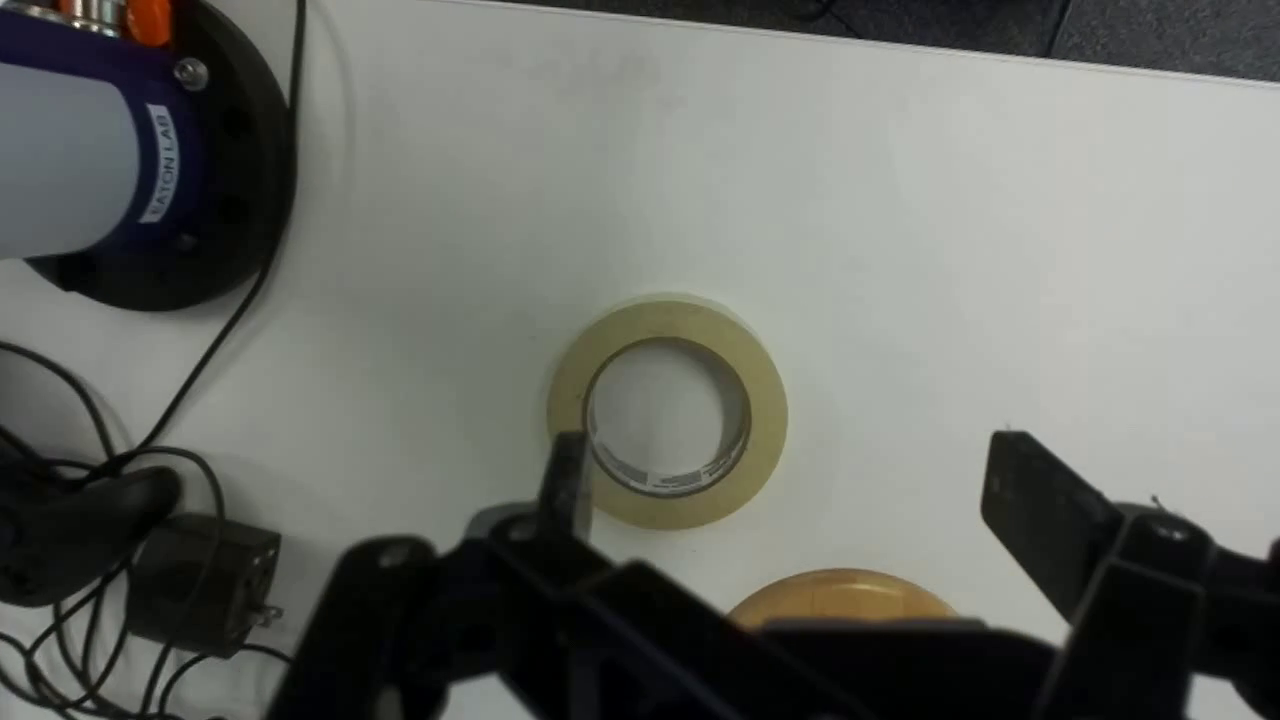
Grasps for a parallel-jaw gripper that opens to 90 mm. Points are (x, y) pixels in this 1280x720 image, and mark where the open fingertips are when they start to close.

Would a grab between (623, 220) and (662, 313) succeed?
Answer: No

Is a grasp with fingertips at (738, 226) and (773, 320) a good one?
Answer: No

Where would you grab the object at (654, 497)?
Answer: [[717, 419], [805, 435]]

